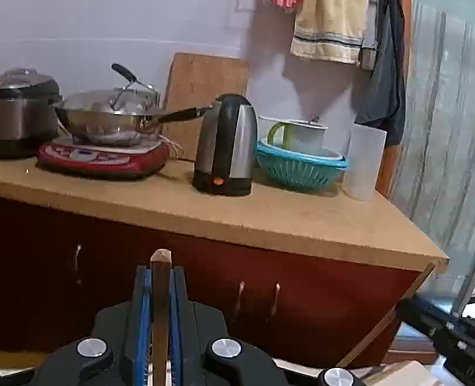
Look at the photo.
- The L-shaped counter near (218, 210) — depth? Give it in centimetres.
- 74.2 centimetres
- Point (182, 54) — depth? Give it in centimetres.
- 113.0 centimetres
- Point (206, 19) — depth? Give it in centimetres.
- 111.4 centimetres
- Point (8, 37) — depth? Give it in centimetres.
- 112.6 centimetres
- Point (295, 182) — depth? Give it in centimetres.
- 98.3 centimetres
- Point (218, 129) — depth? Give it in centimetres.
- 78.8 centimetres
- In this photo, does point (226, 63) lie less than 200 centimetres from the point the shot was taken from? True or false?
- True
